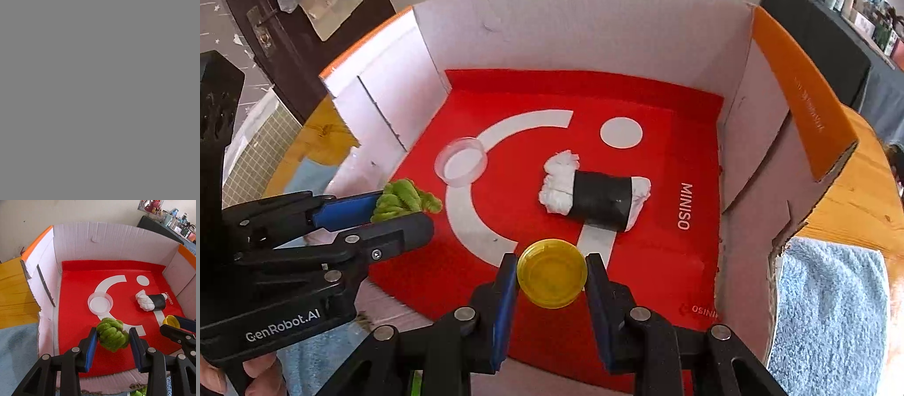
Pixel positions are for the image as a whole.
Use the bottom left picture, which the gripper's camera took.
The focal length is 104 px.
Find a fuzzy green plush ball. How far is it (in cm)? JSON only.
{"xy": [112, 336], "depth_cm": 10.3}
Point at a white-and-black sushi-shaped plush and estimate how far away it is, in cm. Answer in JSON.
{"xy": [151, 301], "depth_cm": 18.0}
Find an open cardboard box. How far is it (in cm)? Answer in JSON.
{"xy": [113, 236], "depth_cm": 16.4}
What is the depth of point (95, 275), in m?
0.210
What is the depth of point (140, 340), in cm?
9.2
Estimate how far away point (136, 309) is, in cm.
18.7
